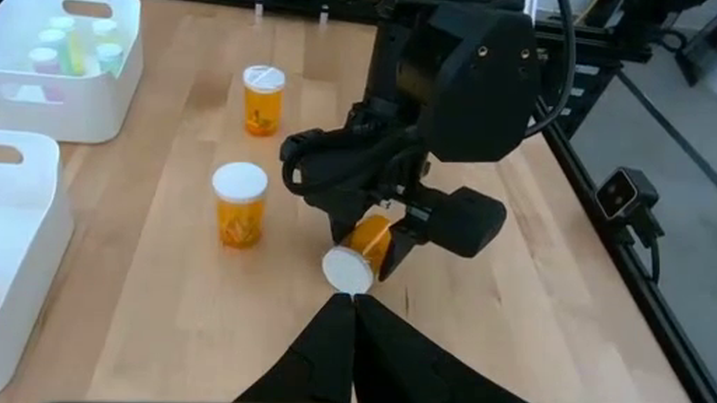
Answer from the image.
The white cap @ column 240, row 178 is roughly 4.3 centimetres across.
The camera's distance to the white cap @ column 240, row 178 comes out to 37.7 centimetres.
